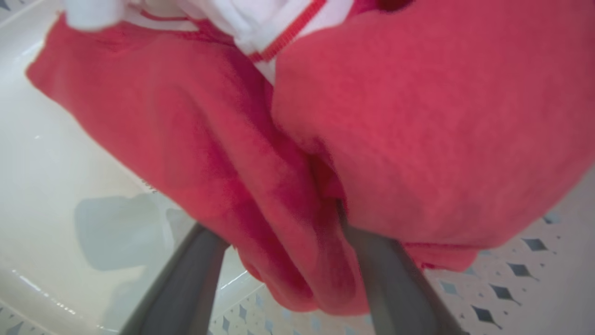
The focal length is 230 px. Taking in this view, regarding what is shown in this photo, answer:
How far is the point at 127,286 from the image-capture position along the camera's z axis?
0.478 ft

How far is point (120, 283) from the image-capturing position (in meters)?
0.144

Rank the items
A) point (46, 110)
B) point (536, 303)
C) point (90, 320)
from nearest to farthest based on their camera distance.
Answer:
point (536, 303) < point (46, 110) < point (90, 320)

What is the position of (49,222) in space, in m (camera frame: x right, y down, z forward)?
(-0.146, 0.037, 0.125)

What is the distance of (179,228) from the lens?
5.82 inches

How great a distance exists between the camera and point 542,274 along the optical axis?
0.079m

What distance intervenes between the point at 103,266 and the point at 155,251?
0.032 meters

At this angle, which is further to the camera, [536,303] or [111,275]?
[111,275]

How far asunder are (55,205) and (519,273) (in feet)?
0.763

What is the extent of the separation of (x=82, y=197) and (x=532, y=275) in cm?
22.3

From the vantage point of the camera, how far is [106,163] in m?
0.128

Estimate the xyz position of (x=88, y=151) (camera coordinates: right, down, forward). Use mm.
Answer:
(-119, -5, 124)

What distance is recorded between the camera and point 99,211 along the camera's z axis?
0.134 meters

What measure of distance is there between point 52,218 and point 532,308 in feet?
0.771

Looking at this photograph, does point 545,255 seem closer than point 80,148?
Yes

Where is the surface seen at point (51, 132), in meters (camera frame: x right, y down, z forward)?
(-0.134, -0.015, 0.116)

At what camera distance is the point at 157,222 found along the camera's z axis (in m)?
0.146

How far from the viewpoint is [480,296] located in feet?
0.288

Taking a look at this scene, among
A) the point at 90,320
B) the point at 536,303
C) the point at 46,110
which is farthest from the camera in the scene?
the point at 90,320

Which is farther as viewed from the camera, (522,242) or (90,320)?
(90,320)

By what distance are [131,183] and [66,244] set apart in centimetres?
5.5

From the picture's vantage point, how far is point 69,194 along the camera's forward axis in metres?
0.126

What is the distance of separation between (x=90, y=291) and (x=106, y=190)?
7.0 centimetres
